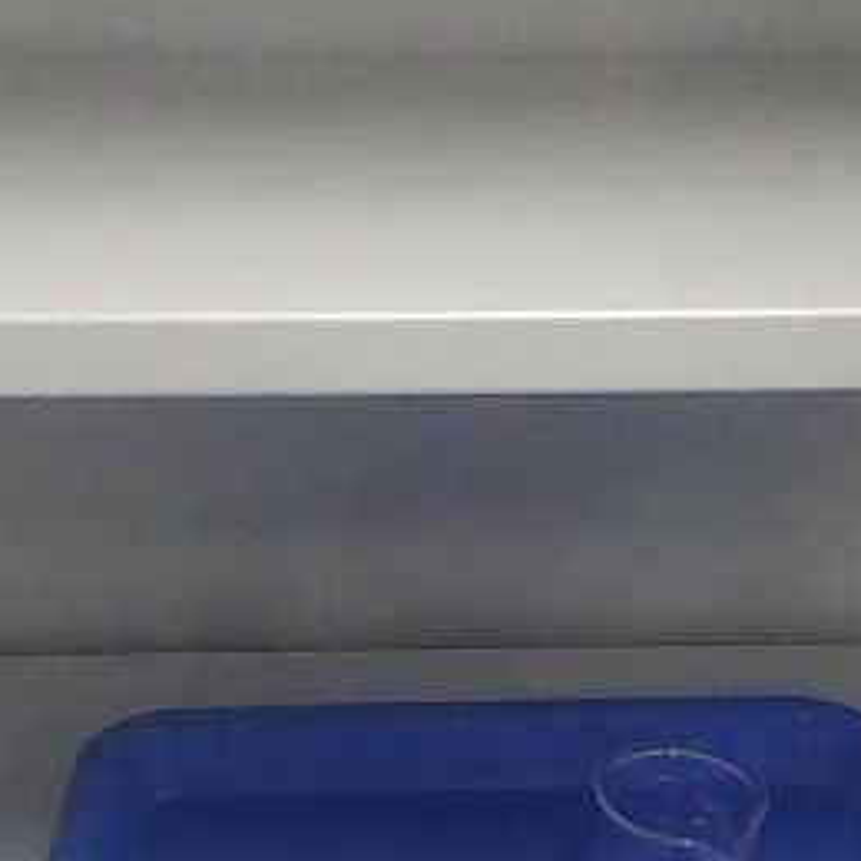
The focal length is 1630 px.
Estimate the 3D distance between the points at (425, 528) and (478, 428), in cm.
5.7
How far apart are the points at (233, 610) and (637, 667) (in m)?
0.199
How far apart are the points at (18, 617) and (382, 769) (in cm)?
22.4
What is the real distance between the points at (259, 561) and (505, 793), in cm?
18.9
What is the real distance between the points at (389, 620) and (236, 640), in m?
0.076
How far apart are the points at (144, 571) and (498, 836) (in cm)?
24.1
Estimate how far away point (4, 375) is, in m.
0.360
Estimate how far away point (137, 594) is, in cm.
79.1
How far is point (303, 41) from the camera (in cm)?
68.4
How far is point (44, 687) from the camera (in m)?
0.760
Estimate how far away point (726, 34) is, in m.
0.690
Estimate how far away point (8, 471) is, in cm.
75.8
